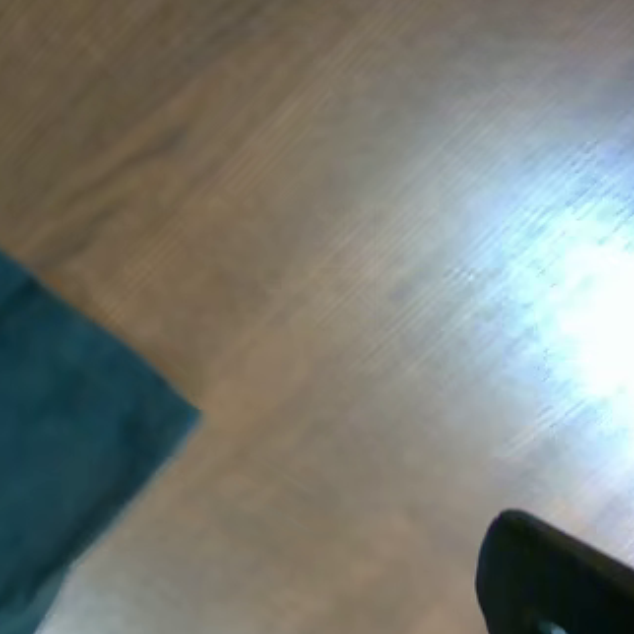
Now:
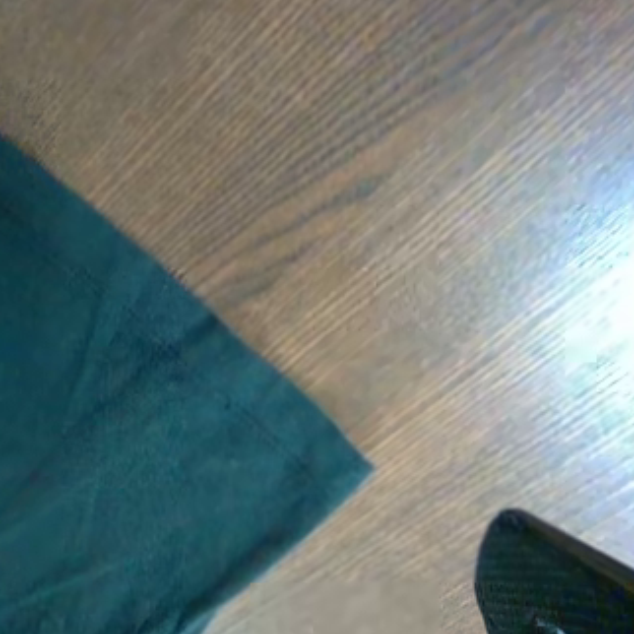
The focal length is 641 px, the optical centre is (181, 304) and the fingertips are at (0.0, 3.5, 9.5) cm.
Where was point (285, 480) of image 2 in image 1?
[119, 437]
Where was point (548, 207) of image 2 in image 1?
[341, 151]
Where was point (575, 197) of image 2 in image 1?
[365, 142]
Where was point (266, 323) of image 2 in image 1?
[86, 282]
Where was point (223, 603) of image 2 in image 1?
[70, 566]
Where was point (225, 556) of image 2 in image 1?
[69, 519]
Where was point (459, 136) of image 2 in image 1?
[252, 85]
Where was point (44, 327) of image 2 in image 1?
out of view
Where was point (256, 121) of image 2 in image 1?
[55, 75]
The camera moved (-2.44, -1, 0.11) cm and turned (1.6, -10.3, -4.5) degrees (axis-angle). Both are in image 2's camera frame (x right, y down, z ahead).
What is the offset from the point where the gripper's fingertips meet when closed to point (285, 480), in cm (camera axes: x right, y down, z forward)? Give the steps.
Same point in image 1: (119, 437)
Lens distortion: small
Without the rotation = (119, 437) rotated by (-1.6, 10.3, 4.5) degrees = (223, 455)
Shift in x = 223 - 285 = -62 px
Pixels from centre = 223 - 181 = 42 px
Depth = (focal length * move right - pixels from centre * move ahead) / shift = (641 * (-2.44) - 42 * 0.11) / (-62) = (-1564.04 - 4.62) / (-62) = -1568.66 / (-62) = 25.3 cm
Right of the camera = (x - centre x) * depth / focal length = (285 - 181) * 25.3 / 641 = 4.1 cm
Down from the camera = (y - centre y) * depth / focal length = (480 - 304) * 25.3 / 641 = 6.9 cm
From the fingertips = (right, down, depth) - fingertips = (4.1, 6.9, 25.3) - (0.0, 3.5, 9.5) = (4.1, 3.4, 15.8) cm
Would the fingertips close on that exact spot? no
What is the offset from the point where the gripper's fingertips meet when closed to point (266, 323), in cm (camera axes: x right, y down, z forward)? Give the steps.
Same point in image 1: (86, 282)
Lens distortion: small
Without the rotation = (86, 282) rotated by (-1.6, 10.3, 4.5) degrees = (203, 297)
Shift in x = 203 - 266 = -63 px
Pixels from centre = 203 - 181 = 22 px
Depth = (focal length * move right - pixels from centre * move ahead) / shift = (641 * (-2.44) - 22 * 0.11) / (-63) = (-1564.04 - 2.42) / (-63) = -1566.46 / (-63) = 24.9 cm
Right of the camera = (x - centre x) * depth / focal length = (266 - 181) * 24.9 / 641 = 3.3 cm
Down from the camera = (y - centre y) * depth / focal length = (323 - 304) * 24.9 / 641 = 0.7 cm
From the fingertips = (right, down, depth) - fingertips = (3.3, 0.7, 24.9) - (0.0, 3.5, 9.5) = (3.3, -2.8, 15.4) cm
Would the fingertips close on that exact spot? no
